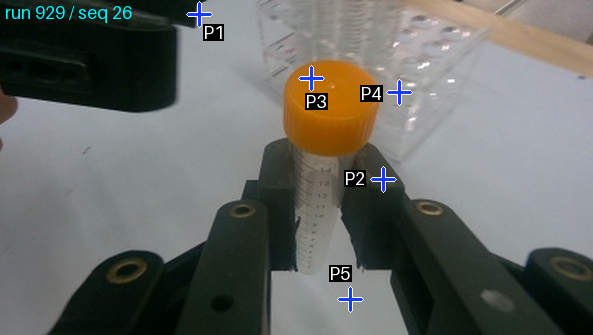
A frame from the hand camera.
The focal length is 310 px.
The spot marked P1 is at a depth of 383 millimeters.
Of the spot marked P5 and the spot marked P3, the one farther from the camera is the spot marked P5.
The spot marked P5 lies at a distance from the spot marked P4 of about 128 millimeters.
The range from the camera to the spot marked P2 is 77 millimeters.
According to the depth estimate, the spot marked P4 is 189 millimeters from the camera.
